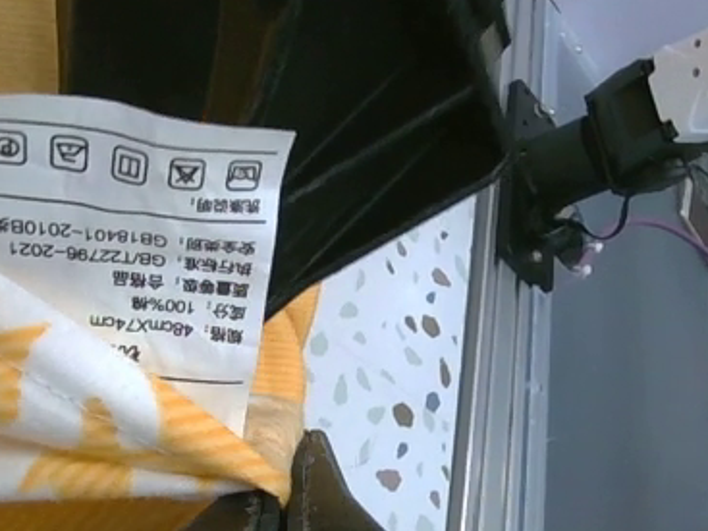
Q1. Checking: how far is the spot at pixel <680, 203> from my camera right now?
A1. ~1.005 m

Q2. Checking: how far is the spot at pixel <651, 429> from my camera right now?
A2. ~0.704 m

Q3. Checking: how far is the spot at pixel <296, 510> from my camera right now?
A3. ~0.099 m

